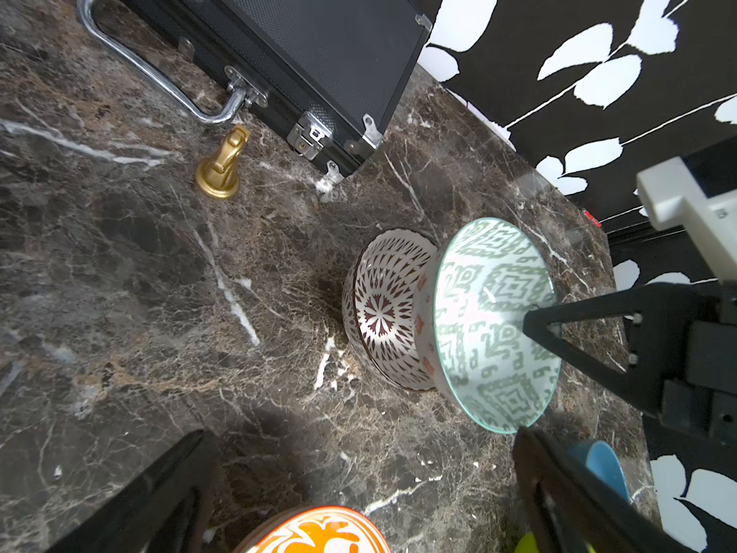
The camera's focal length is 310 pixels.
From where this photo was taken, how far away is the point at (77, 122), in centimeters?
It's 18.1 cm away.
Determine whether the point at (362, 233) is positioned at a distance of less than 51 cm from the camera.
yes
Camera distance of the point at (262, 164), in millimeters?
About 247 mm.
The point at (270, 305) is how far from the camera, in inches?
It's 8.9 in away.
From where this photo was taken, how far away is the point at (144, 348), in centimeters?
I'd say 17.8 cm.
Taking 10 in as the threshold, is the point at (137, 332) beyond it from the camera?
no
